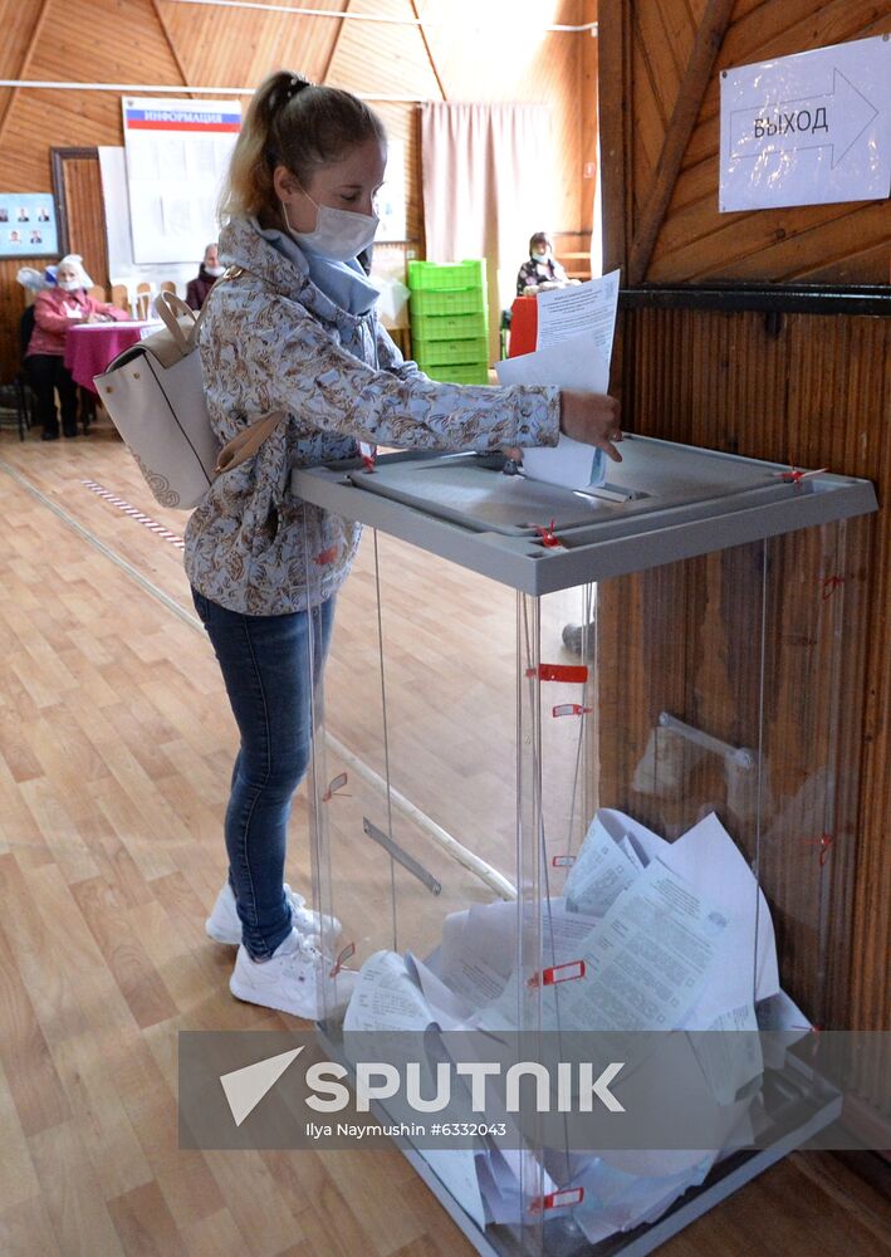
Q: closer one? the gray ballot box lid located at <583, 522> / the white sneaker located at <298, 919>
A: The gray ballot box lid.
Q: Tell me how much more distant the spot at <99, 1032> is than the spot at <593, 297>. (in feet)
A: 2.4 ft.
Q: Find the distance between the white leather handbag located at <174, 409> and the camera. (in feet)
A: 9.0 ft.
